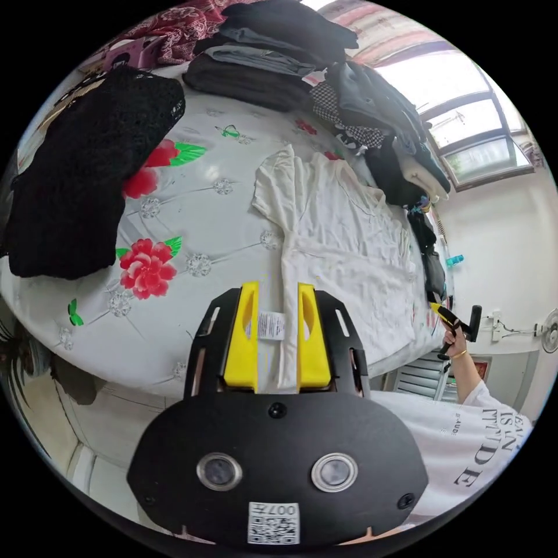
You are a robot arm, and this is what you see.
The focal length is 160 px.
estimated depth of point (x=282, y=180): 10.7 in
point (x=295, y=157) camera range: 11.8 in
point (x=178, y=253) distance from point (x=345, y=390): 8.5 in
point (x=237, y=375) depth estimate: 2.4 in
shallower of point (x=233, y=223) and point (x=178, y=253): point (x=178, y=253)
